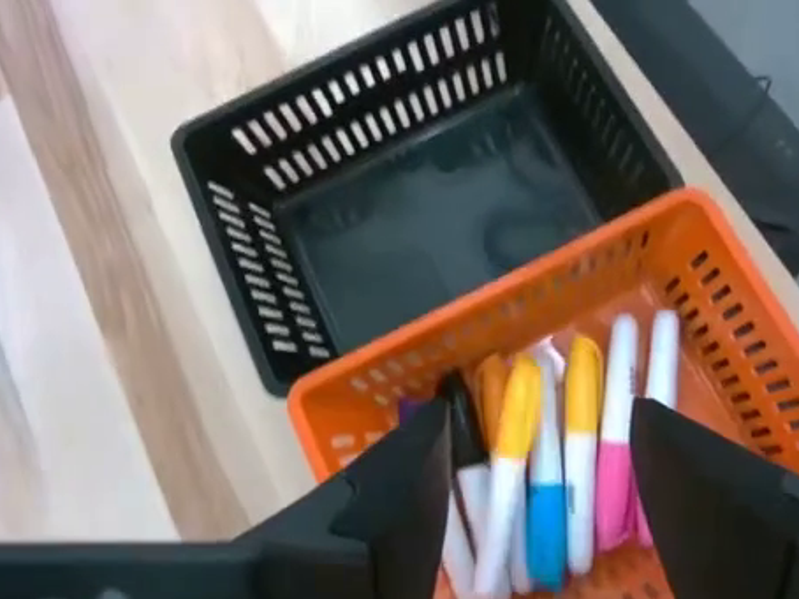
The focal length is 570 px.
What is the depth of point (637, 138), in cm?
19.8
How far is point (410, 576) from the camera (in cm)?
7.4
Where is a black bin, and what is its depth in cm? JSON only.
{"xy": [451, 147], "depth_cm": 25.9}
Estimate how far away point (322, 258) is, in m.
0.252
